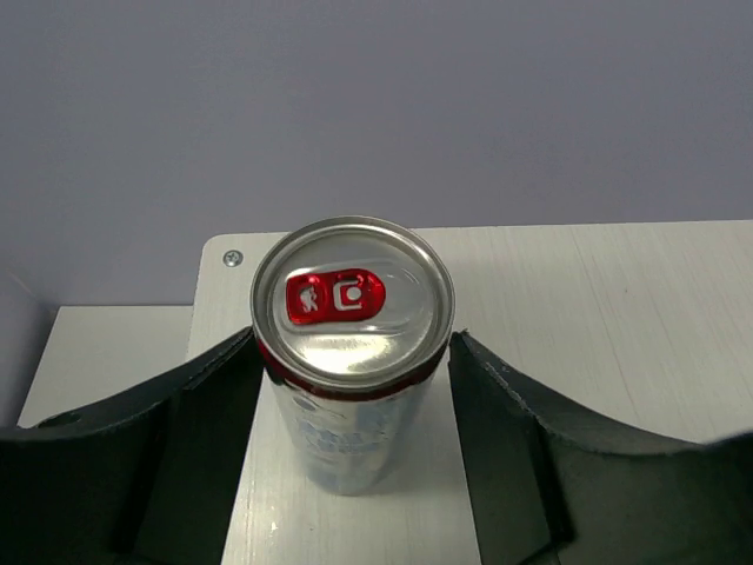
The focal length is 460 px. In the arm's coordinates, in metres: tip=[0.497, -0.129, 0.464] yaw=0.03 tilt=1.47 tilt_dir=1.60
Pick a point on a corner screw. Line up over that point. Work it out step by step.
Corner screw: pixel (233, 258)
Spot straight below the gripper: (356, 340)
Error right in the image ≈ -0.078 m
Error up in the image ≈ 0.102 m
Image right, in the arm's axes = (cos(yaw), sin(yaw)) = (cos(0.03), sin(0.03)) = (1.000, 0.030)
Image up, in the arm's axes = (-sin(yaw), cos(yaw)) = (-0.030, 1.000)
Move = error right × image right + error up × image up = -0.078 × (1.000, 0.030) + 0.102 × (-0.030, 1.000) = (-0.081, 0.100) m
Target = tip + move = (0.497, -0.129) + (-0.081, 0.100) = (0.416, -0.029) m
Length of the move = √((-0.081)² + 0.100²) = 0.129 m
Lined up already (within 0.02 m)? 0.129 ≥ 0.02, so no
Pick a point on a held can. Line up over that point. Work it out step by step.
Held can: pixel (353, 312)
Spot straight below the gripper: (356, 340)
Error right in the image ≈ -0.001 m
Error up in the image ≈ -0.009 m, ignoring height (the point only appears above the landing spot because of the viewpoint)
Image right, in the arm's axes = (cos(yaw), sin(yaw)) = (cos(0.03), sin(0.03)) = (1.000, 0.030)
Image up, in the arm's axes = (-sin(yaw), cos(yaw)) = (-0.030, 1.000)
Move = error right × image right + error up × image up = -0.001 × (1.000, 0.030) + (-0.009) × (-0.030, 1.000) = (-0.001, -0.009) m
Target = tip + move = (0.497, -0.129) + (-0.001, -0.009) = (0.496, -0.138) m
Length of the move = √((-0.001)² + (-0.009)²) = 0.009 m
Lined up already (within 0.02 m)? 0.009 < 0.02, so yes
